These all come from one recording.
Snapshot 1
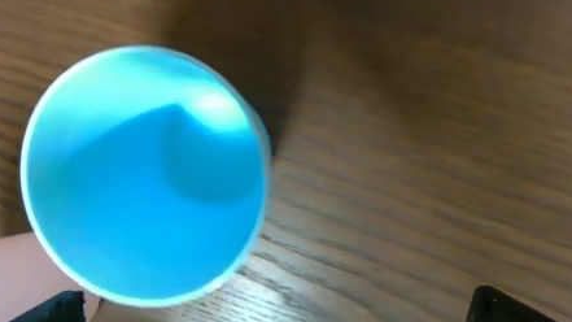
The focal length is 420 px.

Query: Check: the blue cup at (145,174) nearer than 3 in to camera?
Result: no
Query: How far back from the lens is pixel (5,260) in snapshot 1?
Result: About 6.4 in.
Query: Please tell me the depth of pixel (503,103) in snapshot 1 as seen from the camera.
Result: Looks like 7.5 in.
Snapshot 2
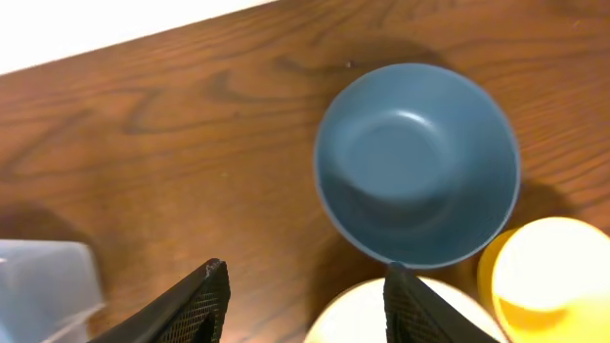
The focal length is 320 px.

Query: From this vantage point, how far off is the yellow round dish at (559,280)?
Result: The yellow round dish at (559,280) sits about 12.2 in away.
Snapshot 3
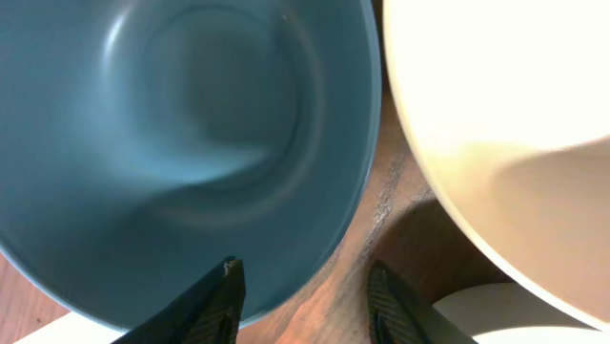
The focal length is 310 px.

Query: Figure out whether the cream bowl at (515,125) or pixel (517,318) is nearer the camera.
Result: Pixel (517,318) is the nearer one.
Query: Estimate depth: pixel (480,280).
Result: The depth is 5.7 in.
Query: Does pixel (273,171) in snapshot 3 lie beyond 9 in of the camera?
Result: no
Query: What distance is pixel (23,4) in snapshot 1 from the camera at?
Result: 8.0 in from the camera.
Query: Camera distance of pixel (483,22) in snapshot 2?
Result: 13.7 in from the camera.
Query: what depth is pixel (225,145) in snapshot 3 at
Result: It's about 6.1 in away.
